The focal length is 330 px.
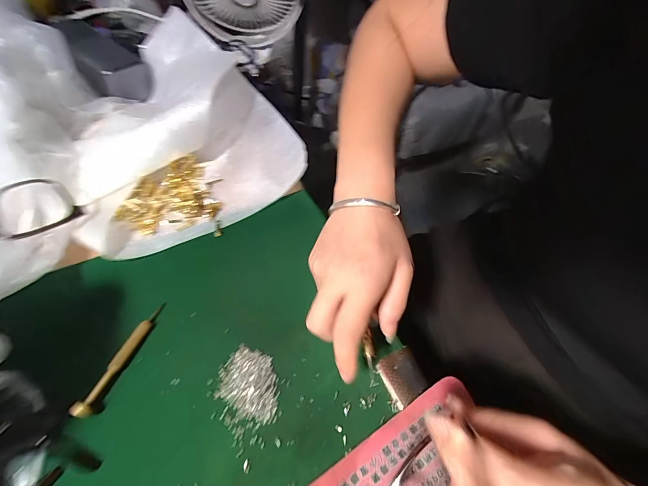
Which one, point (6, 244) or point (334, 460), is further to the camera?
point (6, 244)

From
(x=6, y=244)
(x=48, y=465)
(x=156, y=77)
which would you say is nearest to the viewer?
(x=48, y=465)

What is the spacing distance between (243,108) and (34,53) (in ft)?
0.696

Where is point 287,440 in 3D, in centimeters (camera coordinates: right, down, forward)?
(-2.8, 14.8, 24.6)

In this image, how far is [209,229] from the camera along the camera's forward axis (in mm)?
334

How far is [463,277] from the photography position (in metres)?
0.417

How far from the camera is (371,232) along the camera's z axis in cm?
23.2

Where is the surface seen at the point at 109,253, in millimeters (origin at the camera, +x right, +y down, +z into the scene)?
(-203, 10, 310)

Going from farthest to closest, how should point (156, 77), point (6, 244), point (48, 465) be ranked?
point (156, 77) > point (6, 244) > point (48, 465)

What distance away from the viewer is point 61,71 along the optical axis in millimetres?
345

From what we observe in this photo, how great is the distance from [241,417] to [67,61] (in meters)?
0.407

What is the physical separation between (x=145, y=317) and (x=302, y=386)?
14.8 centimetres

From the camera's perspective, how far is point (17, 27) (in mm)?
341

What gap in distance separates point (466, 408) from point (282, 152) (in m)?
0.296

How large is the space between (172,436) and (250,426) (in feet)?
0.187

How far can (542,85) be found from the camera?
1.087 feet

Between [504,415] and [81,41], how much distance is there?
548 millimetres

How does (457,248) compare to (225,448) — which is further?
(457,248)

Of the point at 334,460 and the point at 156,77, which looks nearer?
the point at 334,460

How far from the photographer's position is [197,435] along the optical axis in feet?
0.801

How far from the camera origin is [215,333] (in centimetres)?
28.1

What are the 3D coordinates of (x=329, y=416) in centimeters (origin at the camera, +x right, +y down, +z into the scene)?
(0.4, 13.6, 25.6)

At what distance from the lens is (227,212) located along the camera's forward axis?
0.345 m
